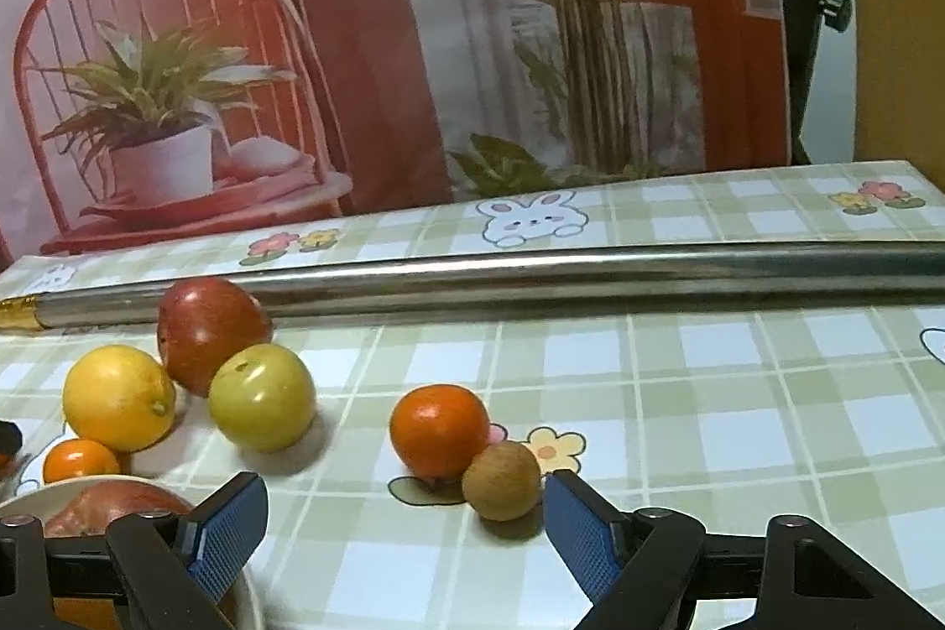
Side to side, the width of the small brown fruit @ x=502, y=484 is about 1 in.
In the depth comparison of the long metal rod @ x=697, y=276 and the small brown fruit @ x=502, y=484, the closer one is the small brown fruit.
